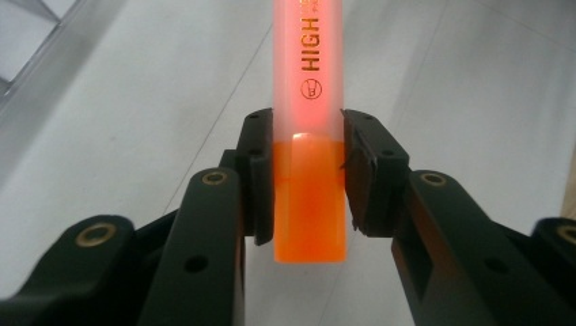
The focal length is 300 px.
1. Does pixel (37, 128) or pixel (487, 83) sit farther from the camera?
pixel (487, 83)
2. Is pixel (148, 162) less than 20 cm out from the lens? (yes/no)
yes
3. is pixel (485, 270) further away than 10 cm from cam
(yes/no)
no
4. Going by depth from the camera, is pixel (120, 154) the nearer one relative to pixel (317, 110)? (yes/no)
no
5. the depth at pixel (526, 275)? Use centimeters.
5.1 cm
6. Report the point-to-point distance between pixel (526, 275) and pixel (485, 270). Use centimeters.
0.7 cm
